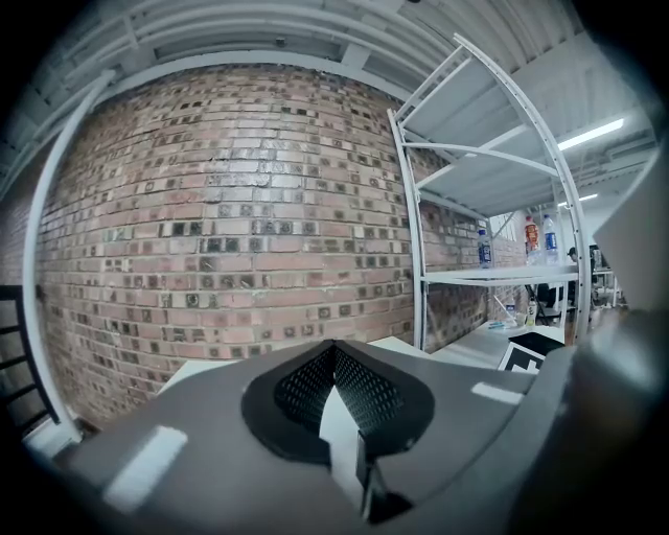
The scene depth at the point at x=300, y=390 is 6.7 centimeters.
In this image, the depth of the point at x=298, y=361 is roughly 7.6 centimeters.
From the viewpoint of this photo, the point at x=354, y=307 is 58.8 centimeters away.
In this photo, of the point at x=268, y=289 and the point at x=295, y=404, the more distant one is the point at x=268, y=289.
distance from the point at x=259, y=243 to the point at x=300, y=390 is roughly 50.3 centimeters
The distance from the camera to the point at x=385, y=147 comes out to 72.6 centimeters.
